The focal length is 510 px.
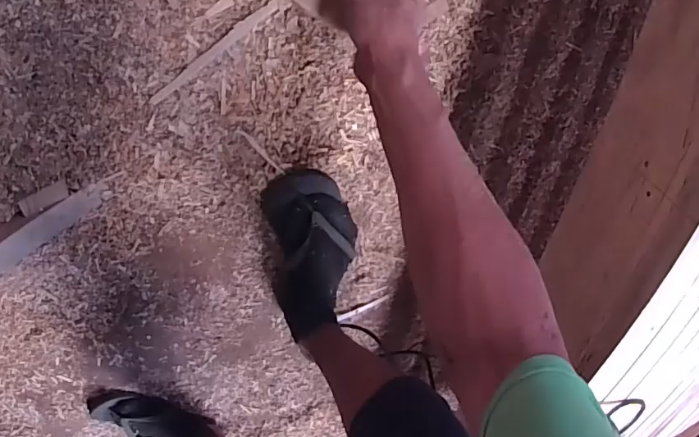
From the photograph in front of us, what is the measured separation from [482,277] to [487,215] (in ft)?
0.15

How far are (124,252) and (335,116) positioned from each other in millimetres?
333

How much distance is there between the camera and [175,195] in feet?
2.01

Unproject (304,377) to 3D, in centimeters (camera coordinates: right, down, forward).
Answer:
(-9.3, 31.8, 97.2)

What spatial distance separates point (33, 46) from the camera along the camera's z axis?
38.5 centimetres

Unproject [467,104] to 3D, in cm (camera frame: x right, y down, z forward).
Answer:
(16.4, -15.9, 67.9)

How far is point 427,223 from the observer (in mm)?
372

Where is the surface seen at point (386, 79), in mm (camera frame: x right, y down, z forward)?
(28, -110, 388)

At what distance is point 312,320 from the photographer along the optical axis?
719 mm

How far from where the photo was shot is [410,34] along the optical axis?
391mm

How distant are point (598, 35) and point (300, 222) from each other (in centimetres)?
53.2

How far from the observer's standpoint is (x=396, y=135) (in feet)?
1.29

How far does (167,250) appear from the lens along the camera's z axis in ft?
2.16

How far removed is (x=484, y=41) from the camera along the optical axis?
0.62m

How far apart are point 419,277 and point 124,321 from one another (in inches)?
20.43

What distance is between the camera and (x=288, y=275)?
71.5 cm

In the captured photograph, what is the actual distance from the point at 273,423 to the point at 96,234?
24.63 inches
